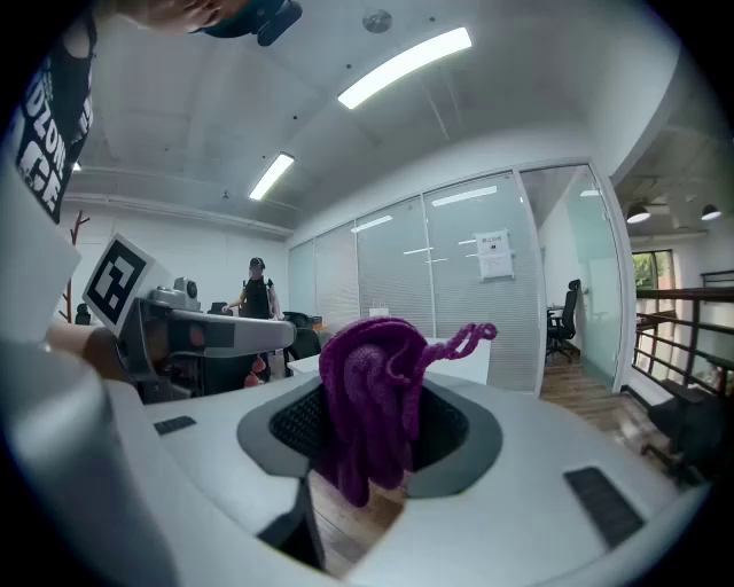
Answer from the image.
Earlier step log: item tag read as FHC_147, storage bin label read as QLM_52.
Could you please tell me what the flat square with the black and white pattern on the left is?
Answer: It is a printed visual marker, like those used for tracking.
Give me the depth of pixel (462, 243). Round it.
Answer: 1.7 metres
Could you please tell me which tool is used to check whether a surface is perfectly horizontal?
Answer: A spirit level
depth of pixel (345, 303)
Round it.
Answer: 2.7 metres
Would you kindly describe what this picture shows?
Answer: A wrist or gripper camera in a bright office with glass partitions sees a purple knitted item held between the gripper's jaws, with people nearby.
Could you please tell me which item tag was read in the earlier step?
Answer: FHC_147
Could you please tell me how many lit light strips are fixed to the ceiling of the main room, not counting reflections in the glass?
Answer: Two large ones
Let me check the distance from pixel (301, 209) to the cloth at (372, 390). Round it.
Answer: 4.2 metres
